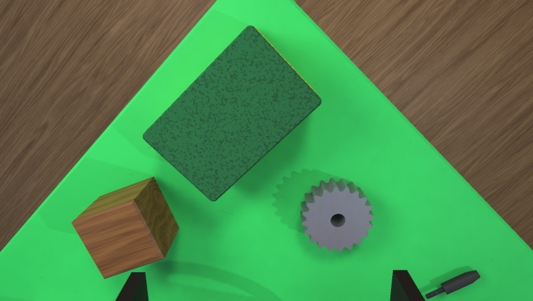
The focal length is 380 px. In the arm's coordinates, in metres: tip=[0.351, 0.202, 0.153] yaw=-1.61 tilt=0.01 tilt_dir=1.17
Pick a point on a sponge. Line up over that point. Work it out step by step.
Sponge: at (232, 115)
Spot straight below the gripper: (270, 167)
Error right in the image ≈ -0.020 m
Error up in the image ≈ 0.045 m
Image right, in the arm's axes = (cos(yaw), sin(yaw)) = (cos(-1.61), sin(-1.61)) = (-0.039, -0.999)
Image up, in the arm's axes = (-sin(yaw), cos(yaw)) = (0.999, -0.039)
Move = error right * image right + error up * image up = -0.020 * (-0.039, -0.999) + 0.045 * (0.999, -0.039) = (0.046, 0.018) m
Target = tip + move = (0.351, 0.202) + (0.046, 0.018) = (0.397, 0.220) m
Distance to move = sqrt(0.046^2 + 0.018^2) = 0.049 m
Lined up already (within 0.02 m)? 0.049 >= 0.02, so no
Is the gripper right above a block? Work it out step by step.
Block: at (127, 228)
Spot straight below the gripper: (270, 167)
Error right in the image ≈ -0.085 m
Error up in the image ≈ -0.023 m
Image right, in the arm's axes = (cos(yaw), sin(yaw)) = (cos(-1.61), sin(-1.61)) = (-0.039, -0.999)
Image up, in the arm's axes = (-sin(yaw), cos(yaw)) = (0.999, -0.039)
Move = error right * image right + error up * image up = -0.085 * (-0.039, -0.999) + (-0.023) * (0.999, -0.039) = (-0.020, 0.086) m
Target = tip + move = (0.351, 0.202) + (-0.020, 0.086) = (0.331, 0.288) m
Distance to move = sqrt((-0.020)^2 + 0.086^2) = 0.088 m
Lined up (within 0.02 m)? 0.088 >= 0.02, so no
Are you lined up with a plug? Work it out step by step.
Plug: at (456, 283)
Spot straight below the gripper: (270, 167)
Error right in the image ≈ 0.134 m
Error up in the image ≈ -0.087 m
Image right, in the arm's axes = (cos(yaw), sin(yaw)) = (cos(-1.61), sin(-1.61)) = (-0.039, -0.999)
Image up, in the arm's axes = (-sin(yaw), cos(yaw)) = (0.999, -0.039)
Move = error right * image right + error up * image up = 0.134 * (-0.039, -0.999) + (-0.087) * (0.999, -0.039) = (-0.092, -0.130) m
Target = tip + move = (0.351, 0.202) + (-0.092, -0.130) = (0.259, 0.072) m
Distance to move = sqrt((-0.092)^2 + (-0.130)^2) = 0.159 m
Lined up (within 0.02 m)? 0.159 >= 0.02, so no
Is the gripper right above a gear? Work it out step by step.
Gear: at (339, 225)
Spot straight below the gripper: (270, 167)
Error right in the image ≈ 0.045 m
Error up in the image ≈ -0.035 m
Image right, in the arm's axes = (cos(yaw), sin(yaw)) = (cos(-1.61), sin(-1.61)) = (-0.039, -0.999)
Image up, in the arm's axes = (-sin(yaw), cos(yaw)) = (0.999, -0.039)
Move = error right * image right + error up * image up = 0.045 * (-0.039, -0.999) + (-0.035) * (0.999, -0.039) = (-0.037, -0.044) m
Target = tip + move = (0.351, 0.202) + (-0.037, -0.044) = (0.314, 0.158) m
Distance to move = sqrt((-0.037)^2 + (-0.044)^2) = 0.057 m
Lined up (within 0.02 m)? 0.057 >= 0.02, so no
